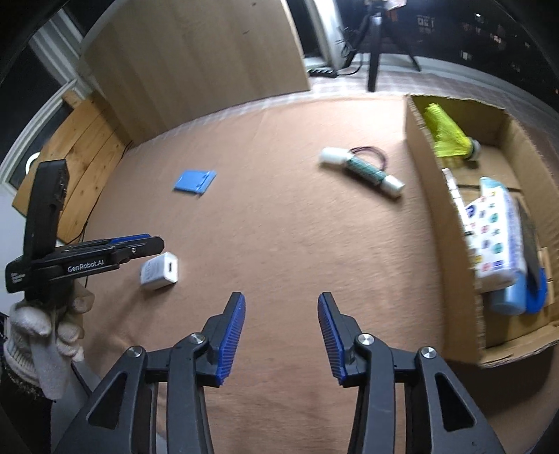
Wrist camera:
Looking through the camera, the brown felt mat at (280, 244) is about 0.205 metres away.
The direct distance between the spot at (223, 157) and the white-capped green tube at (363, 172) works out to 0.207 metres.
Looking through the camera, the yellow shuttlecock at (449, 134) is about 0.145 metres away.
Depth comparison of the flat blue packet at (194, 181) and the small white plastic charger block at (160, 271): the farther is the flat blue packet.
